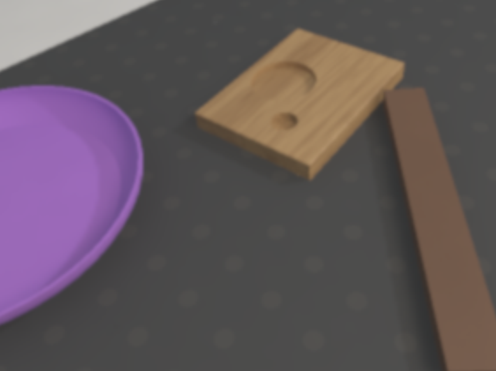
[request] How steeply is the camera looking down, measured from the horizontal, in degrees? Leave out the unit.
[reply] 47
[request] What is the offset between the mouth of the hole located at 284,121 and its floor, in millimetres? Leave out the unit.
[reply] 5
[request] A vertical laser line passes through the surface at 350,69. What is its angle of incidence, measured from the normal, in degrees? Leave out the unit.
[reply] 0
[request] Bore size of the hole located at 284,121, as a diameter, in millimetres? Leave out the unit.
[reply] 14
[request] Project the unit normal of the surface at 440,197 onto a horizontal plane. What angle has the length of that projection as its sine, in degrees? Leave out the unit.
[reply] 0
